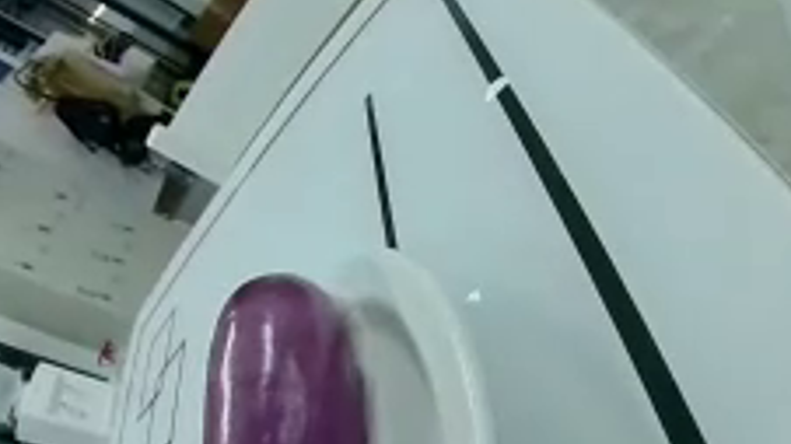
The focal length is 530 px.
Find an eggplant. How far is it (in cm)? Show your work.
Location: (274, 421)
Opposite edges: (204, 426), (369, 426)
Apparent size = 369 - 204 = 165 px
Real size ≈ 4.5 cm
Depth = focal length · real size / apparent size = 530 · 4.5 / 165 = 14.5 cm
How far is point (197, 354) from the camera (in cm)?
36.4
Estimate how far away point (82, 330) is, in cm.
250.2
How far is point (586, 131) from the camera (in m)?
0.17
